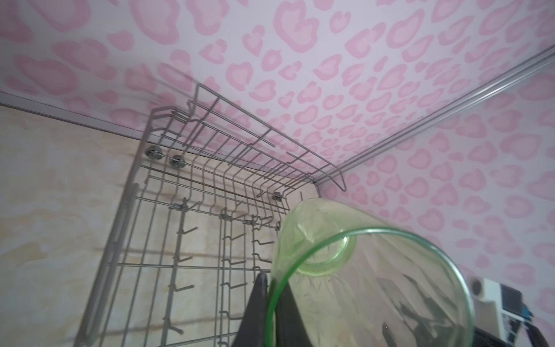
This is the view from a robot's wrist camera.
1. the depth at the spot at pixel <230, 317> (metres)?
0.418 m
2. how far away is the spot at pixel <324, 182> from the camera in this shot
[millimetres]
963 mm
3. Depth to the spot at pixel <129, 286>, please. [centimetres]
32.8 cm
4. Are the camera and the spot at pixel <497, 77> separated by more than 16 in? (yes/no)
Yes
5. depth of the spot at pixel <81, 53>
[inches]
12.3 in
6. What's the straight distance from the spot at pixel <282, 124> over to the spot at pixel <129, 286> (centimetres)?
48.2 cm
